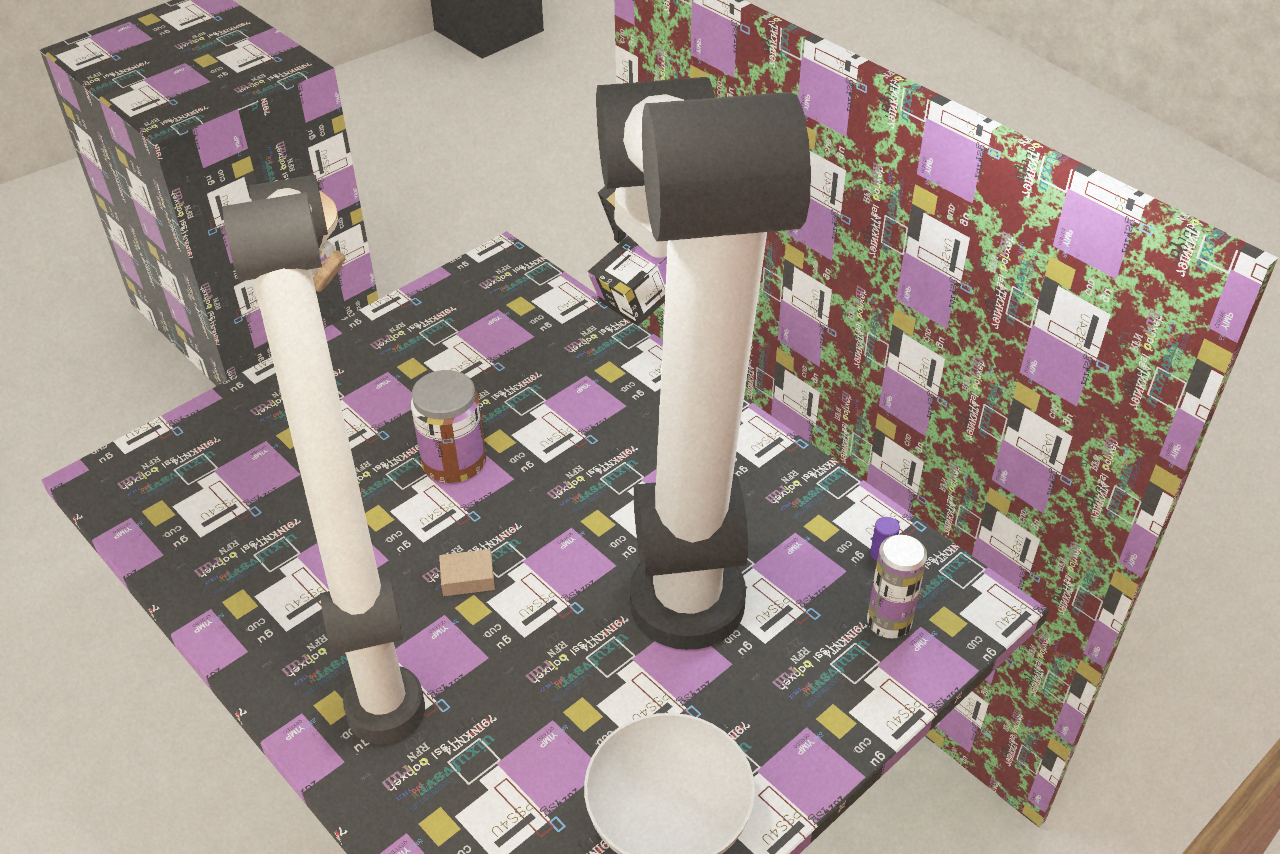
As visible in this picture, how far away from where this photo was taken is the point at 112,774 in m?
2.40

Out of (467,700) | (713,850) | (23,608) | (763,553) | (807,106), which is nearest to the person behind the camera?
(713,850)

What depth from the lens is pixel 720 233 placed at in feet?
3.41

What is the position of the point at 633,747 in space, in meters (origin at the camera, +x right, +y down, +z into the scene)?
(-0.007, 0.345, 1.438)

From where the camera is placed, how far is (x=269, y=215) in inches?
45.23

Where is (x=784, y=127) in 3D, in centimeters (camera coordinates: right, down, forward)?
(10.8, -22.3, 99.6)

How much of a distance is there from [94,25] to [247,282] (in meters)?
1.21

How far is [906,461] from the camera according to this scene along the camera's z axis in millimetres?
2081

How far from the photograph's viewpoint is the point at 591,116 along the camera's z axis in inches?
154.53

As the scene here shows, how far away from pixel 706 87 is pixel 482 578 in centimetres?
64.0

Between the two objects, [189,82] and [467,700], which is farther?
[189,82]

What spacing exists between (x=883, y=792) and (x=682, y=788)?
3.406ft

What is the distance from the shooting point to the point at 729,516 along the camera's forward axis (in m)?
1.46

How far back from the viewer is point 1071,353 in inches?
67.53

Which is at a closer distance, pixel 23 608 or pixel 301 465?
pixel 301 465

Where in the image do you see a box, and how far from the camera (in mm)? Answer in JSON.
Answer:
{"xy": [466, 572], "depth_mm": 1619}

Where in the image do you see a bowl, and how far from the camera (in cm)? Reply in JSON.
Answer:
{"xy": [669, 787], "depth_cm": 143.5}

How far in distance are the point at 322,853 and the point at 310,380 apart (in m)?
1.34

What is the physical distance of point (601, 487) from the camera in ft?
5.74
